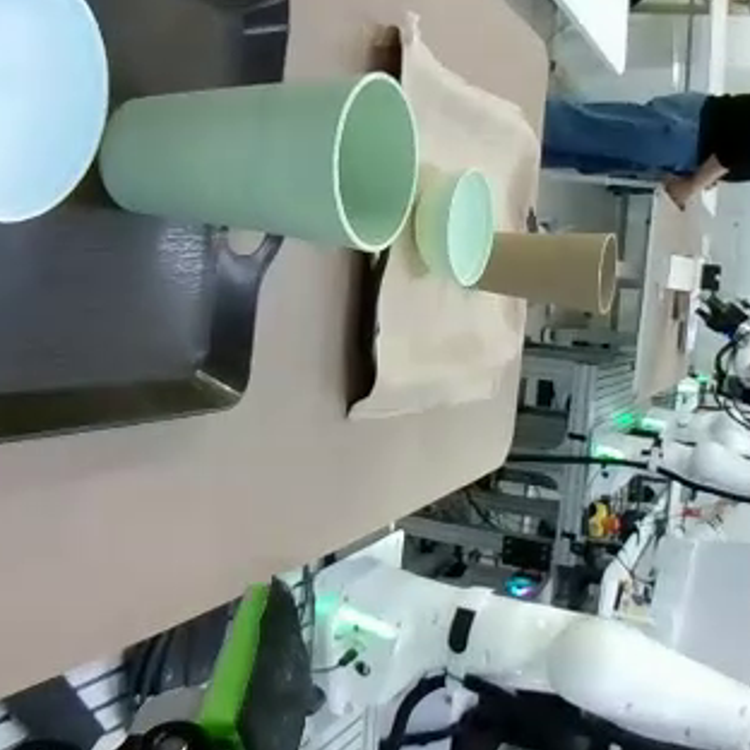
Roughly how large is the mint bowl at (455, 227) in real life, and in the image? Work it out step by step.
Real size ~ 10.5 cm
Opposite edges: (453, 174), (453, 282)
Apparent size = 282 - 174 = 108 px
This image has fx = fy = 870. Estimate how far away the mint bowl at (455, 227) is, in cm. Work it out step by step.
Depth = focal length * real size / apparent size = 870 * 10.5 / 108 = 84.6 cm
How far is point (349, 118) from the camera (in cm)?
46.3
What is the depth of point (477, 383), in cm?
104.1
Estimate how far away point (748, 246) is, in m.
5.001
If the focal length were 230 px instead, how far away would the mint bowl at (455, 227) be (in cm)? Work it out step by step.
Depth = focal length * real size / apparent size = 230 * 10.5 / 108 = 22.4 cm
